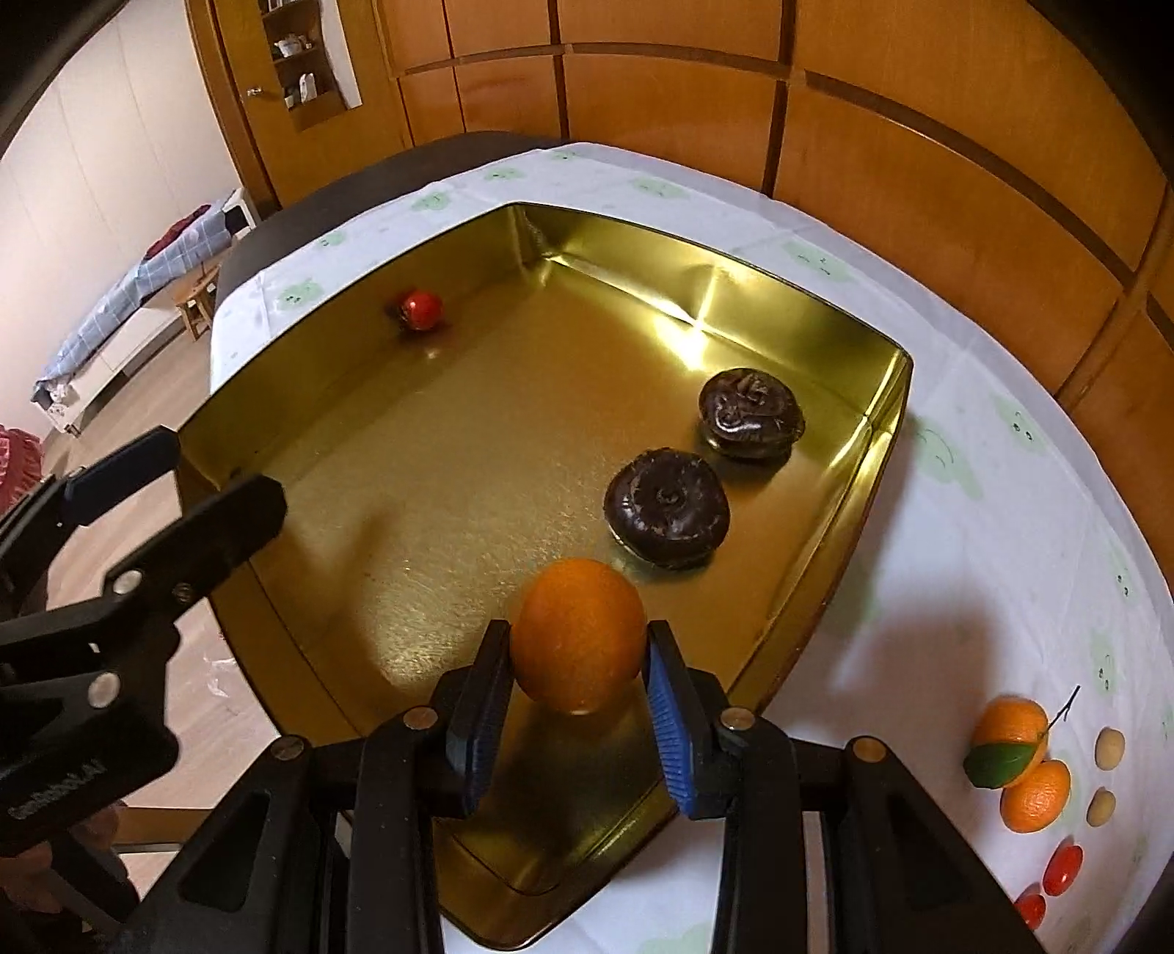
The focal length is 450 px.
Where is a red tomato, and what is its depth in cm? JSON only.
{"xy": [422, 310], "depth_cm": 24.5}
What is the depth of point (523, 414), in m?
0.219
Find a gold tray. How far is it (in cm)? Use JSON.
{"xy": [446, 461], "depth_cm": 20.8}
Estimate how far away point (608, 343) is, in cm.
24.1
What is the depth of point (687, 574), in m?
0.173
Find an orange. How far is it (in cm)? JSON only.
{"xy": [577, 637], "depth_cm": 10.1}
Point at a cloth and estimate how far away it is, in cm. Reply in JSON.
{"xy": [963, 564], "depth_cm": 16.3}
